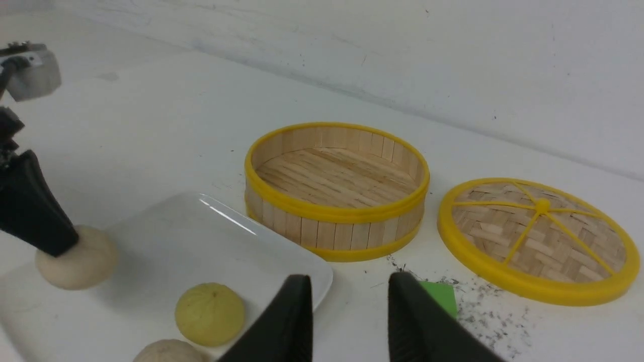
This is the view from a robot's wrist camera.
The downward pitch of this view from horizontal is 31 degrees.
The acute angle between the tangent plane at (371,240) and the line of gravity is 1 degree.
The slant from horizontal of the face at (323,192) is 3 degrees.
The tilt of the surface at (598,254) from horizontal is 13 degrees.
